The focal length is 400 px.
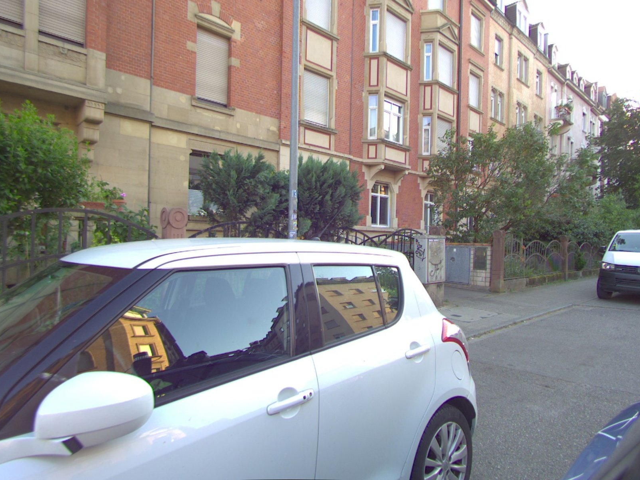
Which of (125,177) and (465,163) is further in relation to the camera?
(465,163)

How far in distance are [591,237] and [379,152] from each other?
38.9 ft

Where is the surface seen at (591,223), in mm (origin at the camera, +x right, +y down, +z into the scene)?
(13132, -816, 20269)

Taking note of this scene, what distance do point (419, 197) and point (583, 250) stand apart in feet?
23.6

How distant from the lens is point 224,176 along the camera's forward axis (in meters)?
5.67

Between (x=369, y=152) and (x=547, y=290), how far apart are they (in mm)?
8193

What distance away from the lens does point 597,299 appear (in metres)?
11.2

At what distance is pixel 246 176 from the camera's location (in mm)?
6180

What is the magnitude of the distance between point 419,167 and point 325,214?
1411 cm

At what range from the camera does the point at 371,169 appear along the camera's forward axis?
56.5 feet

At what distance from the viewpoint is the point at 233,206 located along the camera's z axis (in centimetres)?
569

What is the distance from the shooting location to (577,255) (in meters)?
17.6

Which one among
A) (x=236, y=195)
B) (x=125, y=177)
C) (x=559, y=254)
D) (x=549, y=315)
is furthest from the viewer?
(x=559, y=254)

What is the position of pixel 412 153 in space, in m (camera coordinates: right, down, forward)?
(4.40, -4.03, 19.43)

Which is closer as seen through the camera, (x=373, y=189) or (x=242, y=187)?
(x=242, y=187)

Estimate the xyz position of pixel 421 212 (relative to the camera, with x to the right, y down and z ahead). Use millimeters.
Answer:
(4994, -1347, 20088)

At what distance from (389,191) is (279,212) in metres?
12.8

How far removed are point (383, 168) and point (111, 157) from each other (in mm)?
11559

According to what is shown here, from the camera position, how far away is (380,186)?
1808cm

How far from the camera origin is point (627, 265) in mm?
11018

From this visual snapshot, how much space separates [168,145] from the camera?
10.8 metres

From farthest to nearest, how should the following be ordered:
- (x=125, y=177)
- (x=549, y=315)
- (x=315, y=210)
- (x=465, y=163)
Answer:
(x=465, y=163) > (x=125, y=177) > (x=549, y=315) > (x=315, y=210)

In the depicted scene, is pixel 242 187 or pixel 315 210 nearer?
pixel 242 187
